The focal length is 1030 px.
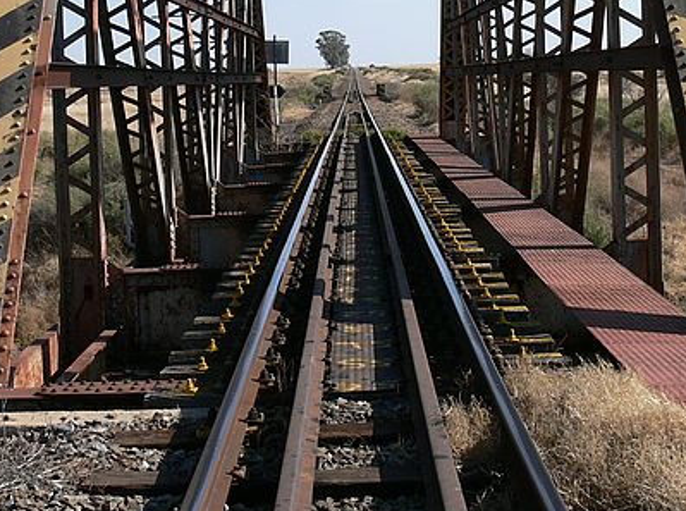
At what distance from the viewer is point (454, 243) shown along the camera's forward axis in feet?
32.4

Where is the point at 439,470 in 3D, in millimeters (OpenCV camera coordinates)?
(374, 831, 4083)

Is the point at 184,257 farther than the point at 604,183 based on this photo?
No

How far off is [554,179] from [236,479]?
7.20 m

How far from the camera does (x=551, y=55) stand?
10.1 meters

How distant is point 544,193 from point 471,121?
8.01m

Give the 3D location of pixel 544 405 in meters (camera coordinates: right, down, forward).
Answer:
(0.91, 0.67, 4.71)

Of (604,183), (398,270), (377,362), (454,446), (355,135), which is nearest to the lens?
(454,446)

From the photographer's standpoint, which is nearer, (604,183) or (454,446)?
(454,446)

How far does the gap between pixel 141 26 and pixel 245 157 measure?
38.4ft

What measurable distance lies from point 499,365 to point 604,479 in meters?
1.82

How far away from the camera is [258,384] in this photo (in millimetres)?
5654

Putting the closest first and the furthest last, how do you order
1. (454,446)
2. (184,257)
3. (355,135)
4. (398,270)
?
(454,446), (398,270), (184,257), (355,135)

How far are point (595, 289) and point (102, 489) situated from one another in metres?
3.75

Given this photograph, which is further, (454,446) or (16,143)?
(16,143)

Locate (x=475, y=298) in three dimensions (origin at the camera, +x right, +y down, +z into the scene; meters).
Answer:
(0.97, 0.31, 7.60)

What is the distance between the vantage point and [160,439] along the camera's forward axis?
484cm

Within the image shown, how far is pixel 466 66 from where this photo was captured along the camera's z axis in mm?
18445

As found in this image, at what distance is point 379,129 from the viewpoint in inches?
1132

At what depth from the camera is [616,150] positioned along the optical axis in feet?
28.7

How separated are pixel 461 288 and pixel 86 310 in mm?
3425

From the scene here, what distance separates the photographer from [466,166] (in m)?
16.9

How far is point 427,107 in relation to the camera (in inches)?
1899
